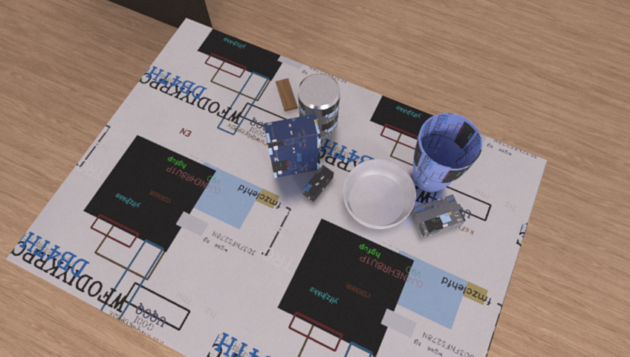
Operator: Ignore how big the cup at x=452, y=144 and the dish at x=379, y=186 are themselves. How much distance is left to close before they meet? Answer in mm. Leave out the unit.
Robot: 10
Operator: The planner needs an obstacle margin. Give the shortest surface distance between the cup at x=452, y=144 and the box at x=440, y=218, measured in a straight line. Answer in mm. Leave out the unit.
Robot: 15
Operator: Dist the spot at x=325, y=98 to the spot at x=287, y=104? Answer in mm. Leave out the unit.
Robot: 136
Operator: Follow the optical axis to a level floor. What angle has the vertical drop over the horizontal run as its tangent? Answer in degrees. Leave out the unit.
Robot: 67
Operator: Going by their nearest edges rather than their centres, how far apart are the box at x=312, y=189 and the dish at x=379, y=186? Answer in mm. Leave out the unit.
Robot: 29
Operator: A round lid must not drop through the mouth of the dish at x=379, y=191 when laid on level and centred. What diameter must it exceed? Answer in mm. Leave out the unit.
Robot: 123
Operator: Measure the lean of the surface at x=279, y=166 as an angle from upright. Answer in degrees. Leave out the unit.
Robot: 0
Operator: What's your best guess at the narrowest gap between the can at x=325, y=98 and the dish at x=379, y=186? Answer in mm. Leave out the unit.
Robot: 95
